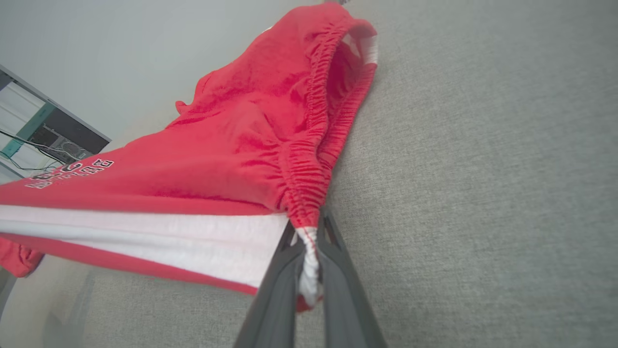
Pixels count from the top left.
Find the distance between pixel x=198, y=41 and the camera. Around 631 mm
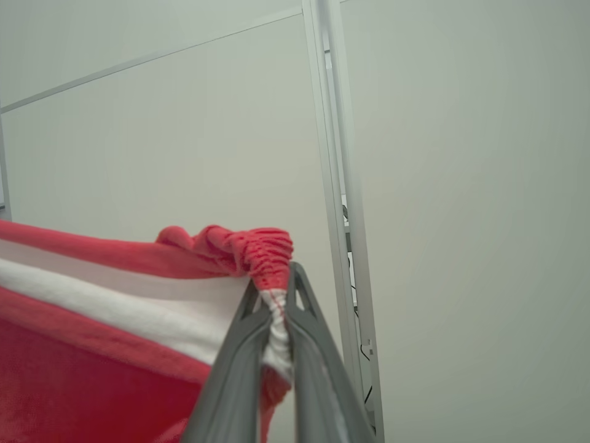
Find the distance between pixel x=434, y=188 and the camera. Around 648 mm
